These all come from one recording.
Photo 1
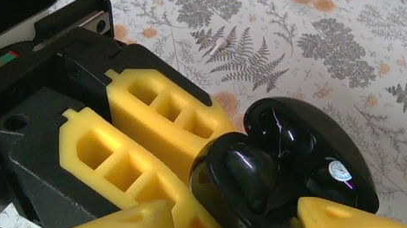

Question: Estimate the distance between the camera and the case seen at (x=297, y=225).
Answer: The depth is 9.0 centimetres.

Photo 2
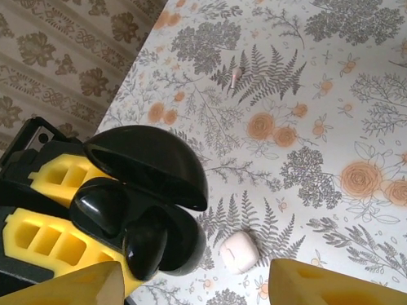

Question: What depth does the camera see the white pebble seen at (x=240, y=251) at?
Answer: 38.3 centimetres or so.

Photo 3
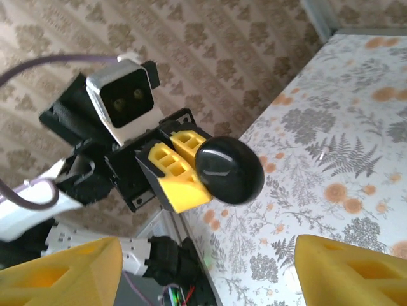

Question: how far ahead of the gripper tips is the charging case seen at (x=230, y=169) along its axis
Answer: 6.1 centimetres ahead.

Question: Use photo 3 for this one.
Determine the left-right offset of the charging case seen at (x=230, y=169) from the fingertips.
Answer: Just about 1.4 centimetres right.

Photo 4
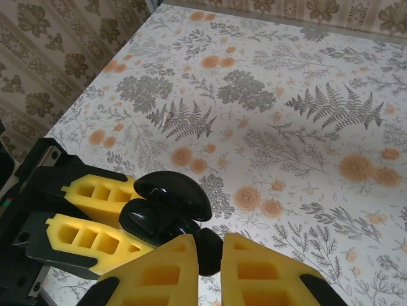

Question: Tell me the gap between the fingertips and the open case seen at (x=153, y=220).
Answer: The gap is 5.1 centimetres.

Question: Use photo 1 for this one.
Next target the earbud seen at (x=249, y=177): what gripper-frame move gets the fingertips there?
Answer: Go 0.4 centimetres right, 1.1 centimetres up and 0.2 centimetres forward.

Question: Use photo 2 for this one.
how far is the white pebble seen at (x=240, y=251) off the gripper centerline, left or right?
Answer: About 5.8 centimetres right.

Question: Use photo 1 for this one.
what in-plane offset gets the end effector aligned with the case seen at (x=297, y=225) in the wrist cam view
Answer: Just 1.7 centimetres right and 0.0 centimetres down.

